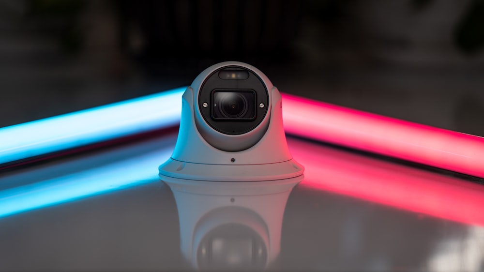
**Question:** From the lens glass located at (233, 105), how far is the camera base located at (231, 171)? Measure in m. Format: JSON
**Answer:** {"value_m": 0.060}

**Question:** How far away from the viewer does the lens glass located at (233, 105) sit? Measure in m. Format: JSON
**Answer:** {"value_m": 0.629}

**Question:** Please estimate how far the black camera lens housing located at (233, 100) lies from the white security camera located at (231, 129). Measure in m. Format: JSON
**Answer:** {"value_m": 0.027}

